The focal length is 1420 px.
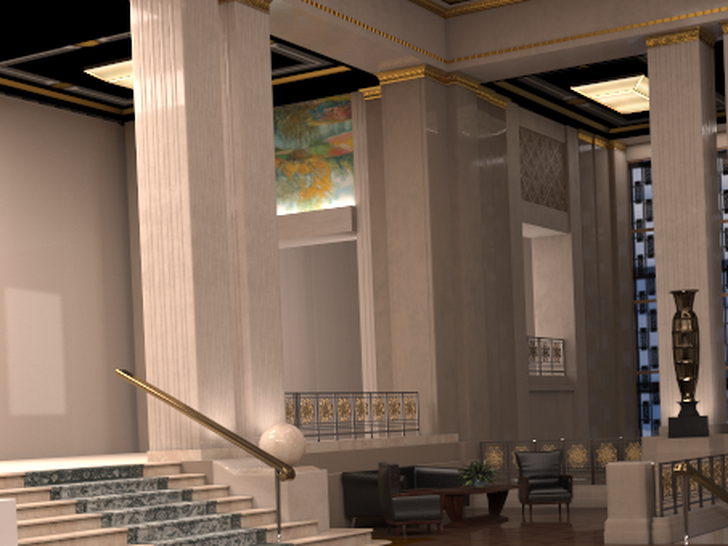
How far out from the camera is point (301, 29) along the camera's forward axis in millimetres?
18542

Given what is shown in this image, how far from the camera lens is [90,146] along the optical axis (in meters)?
22.8

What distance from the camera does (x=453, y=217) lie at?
21070 mm

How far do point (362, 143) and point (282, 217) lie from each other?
1.72 metres

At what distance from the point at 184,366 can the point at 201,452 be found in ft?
3.13

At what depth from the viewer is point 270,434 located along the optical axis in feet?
49.0

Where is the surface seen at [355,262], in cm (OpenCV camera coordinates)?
(-18, -20, 3000)

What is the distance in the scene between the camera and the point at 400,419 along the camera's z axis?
771 inches

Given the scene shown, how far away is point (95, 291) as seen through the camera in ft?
74.0

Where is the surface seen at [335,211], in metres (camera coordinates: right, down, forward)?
(-0.45, -0.93, 21.96)

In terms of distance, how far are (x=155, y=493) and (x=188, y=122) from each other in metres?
4.19

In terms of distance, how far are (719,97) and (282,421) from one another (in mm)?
11477

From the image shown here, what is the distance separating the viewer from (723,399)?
1948 cm

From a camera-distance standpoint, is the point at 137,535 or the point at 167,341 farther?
the point at 167,341

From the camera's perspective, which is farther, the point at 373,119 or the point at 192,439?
the point at 373,119

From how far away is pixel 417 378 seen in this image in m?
20.4

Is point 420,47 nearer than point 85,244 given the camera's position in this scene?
Yes

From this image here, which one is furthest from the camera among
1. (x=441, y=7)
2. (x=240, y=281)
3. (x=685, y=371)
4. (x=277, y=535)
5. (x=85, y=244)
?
(x=85, y=244)

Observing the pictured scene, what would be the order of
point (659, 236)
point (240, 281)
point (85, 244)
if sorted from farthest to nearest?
point (85, 244) > point (659, 236) > point (240, 281)

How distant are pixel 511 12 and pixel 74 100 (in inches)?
267

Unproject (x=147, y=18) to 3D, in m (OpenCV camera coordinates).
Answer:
(-2.39, -2.77, 15.88)

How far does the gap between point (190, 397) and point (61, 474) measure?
6.89 ft

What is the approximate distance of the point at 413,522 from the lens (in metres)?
15.8
